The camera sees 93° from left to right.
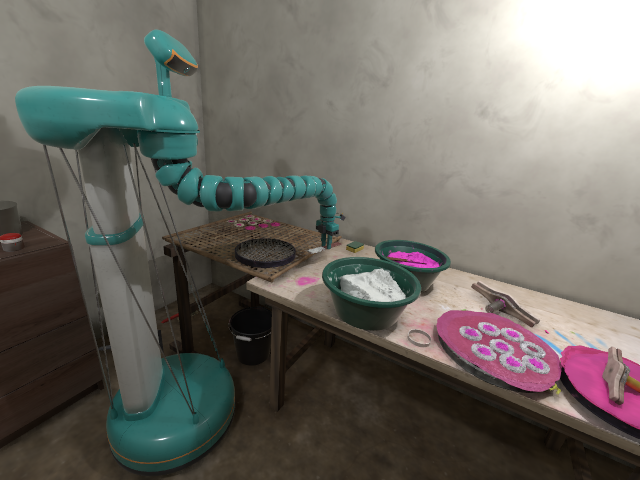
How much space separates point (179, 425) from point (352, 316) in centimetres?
89.6

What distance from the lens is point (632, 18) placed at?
3.482ft

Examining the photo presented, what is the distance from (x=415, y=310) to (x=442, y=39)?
1.207m

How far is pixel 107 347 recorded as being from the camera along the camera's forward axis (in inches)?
71.67

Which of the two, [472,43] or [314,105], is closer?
[472,43]

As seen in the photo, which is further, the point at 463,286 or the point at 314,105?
the point at 314,105

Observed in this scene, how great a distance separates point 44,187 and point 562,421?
230.2cm

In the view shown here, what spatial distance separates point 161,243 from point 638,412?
2.450m

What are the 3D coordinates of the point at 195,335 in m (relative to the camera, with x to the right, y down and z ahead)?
(-0.853, 0.654, 2.062)

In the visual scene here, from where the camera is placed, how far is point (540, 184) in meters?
1.323

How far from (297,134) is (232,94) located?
581 mm

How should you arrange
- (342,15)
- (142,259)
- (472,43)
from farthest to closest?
(342,15) > (472,43) > (142,259)

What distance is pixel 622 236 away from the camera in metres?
1.234

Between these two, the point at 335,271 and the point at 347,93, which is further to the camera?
the point at 347,93

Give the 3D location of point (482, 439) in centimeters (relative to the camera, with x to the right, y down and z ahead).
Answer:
(82.2, 100.9, 152.2)

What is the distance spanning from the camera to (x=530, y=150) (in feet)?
4.290

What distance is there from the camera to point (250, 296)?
2.508 metres

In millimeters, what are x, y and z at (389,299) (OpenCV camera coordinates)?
(250, 214, 1080)

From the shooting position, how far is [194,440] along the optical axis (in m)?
1.253

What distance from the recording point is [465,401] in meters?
1.731

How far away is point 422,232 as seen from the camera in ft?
5.385

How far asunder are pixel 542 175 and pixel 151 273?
2.408m

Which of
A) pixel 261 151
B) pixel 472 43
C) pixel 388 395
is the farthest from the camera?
pixel 261 151
